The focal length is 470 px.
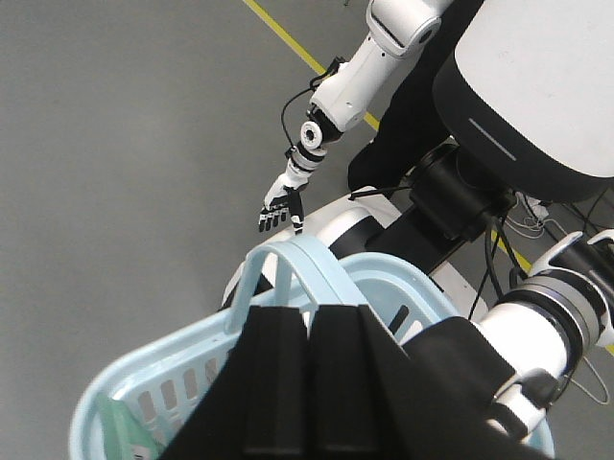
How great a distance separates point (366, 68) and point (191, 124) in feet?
3.154

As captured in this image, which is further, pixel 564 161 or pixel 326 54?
pixel 326 54

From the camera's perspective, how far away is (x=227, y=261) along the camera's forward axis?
1321 mm

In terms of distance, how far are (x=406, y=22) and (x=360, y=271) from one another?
43.5 cm

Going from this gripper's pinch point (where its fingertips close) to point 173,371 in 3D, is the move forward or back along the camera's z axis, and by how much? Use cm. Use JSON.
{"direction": "forward", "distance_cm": 20.2}

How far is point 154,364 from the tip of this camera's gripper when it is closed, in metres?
0.228

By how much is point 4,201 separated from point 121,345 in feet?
1.539

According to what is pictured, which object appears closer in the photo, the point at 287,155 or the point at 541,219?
the point at 287,155

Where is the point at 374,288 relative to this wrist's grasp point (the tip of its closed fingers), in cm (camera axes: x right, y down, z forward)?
(6.0, 3.8, 29.9)

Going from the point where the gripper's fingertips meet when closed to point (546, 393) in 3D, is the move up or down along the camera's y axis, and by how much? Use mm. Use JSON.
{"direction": "down", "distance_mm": 69}

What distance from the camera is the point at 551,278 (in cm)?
35.2

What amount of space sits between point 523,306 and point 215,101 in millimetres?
1539

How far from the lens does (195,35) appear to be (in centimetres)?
191.3

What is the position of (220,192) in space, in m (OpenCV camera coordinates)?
(-0.268, -0.064, 1.466)

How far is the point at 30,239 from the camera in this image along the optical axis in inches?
44.74

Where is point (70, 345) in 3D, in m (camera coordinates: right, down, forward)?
(-0.511, 0.289, 1.032)

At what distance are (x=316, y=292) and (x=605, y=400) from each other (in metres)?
1.753

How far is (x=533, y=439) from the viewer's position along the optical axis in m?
0.375

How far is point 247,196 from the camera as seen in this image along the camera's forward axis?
149.6cm

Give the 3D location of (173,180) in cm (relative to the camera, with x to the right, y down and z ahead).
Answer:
(-39.9, -9.6, 141.8)

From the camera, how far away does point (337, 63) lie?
83.2 centimetres

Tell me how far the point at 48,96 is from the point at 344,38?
4.800ft

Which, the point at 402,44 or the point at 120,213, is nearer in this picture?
the point at 402,44

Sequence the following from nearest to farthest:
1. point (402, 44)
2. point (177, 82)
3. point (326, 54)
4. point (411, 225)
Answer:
1. point (402, 44)
2. point (411, 225)
3. point (177, 82)
4. point (326, 54)

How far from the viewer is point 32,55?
1501 mm

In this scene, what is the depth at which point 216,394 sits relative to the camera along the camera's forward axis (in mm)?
83

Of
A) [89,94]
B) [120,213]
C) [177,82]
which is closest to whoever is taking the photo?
[120,213]
